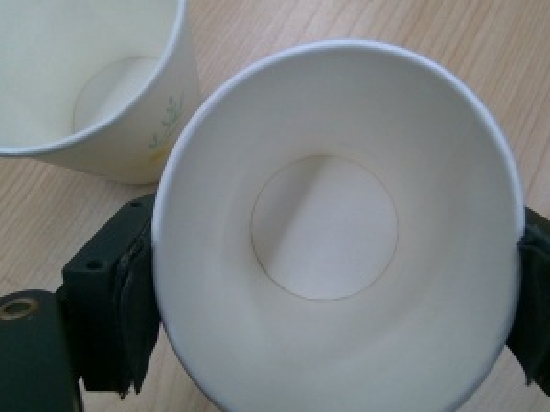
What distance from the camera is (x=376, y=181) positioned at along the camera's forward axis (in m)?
0.138

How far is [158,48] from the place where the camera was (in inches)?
6.54

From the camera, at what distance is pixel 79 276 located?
66 millimetres

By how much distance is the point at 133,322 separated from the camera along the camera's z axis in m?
0.072

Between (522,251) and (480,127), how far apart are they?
25 millimetres

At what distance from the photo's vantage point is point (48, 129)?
0.152 m

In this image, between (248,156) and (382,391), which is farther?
(248,156)

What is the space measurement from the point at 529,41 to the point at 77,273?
0.641 feet

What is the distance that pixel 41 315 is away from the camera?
0.064 m

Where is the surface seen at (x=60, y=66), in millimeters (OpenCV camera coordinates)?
(-80, -52, 156)

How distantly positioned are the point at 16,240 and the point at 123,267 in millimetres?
123

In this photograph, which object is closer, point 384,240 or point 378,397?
point 378,397

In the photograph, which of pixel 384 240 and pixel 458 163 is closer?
pixel 458 163

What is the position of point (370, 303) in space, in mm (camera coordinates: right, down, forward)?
(28, 29, 122)

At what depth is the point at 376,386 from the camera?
0.086 metres

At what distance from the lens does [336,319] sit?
12.1 centimetres

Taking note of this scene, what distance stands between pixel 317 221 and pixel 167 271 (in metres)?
0.072

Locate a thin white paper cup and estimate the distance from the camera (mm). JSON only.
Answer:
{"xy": [338, 242], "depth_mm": 142}
